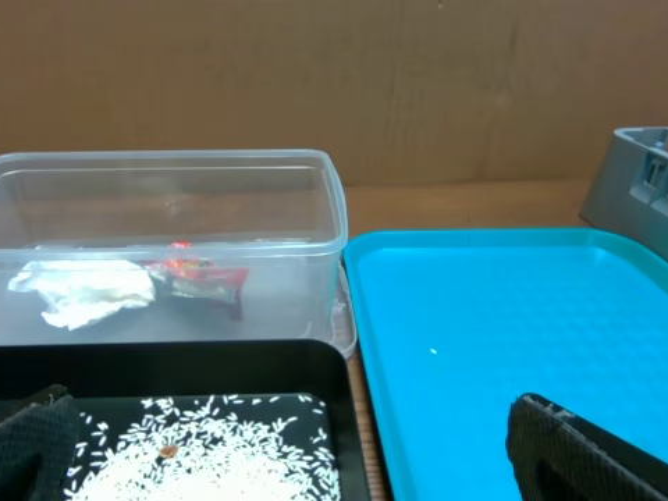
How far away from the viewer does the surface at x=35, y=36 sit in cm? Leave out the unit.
48.2
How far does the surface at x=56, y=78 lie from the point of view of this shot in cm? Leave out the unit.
50.7
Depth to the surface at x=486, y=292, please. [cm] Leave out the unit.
41.8
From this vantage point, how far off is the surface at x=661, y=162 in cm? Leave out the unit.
46.3
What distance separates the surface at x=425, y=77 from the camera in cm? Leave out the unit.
57.0
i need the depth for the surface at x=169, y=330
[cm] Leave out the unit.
29.8
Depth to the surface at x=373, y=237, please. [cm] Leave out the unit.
47.3
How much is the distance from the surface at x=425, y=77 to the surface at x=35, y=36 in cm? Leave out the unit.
46.0
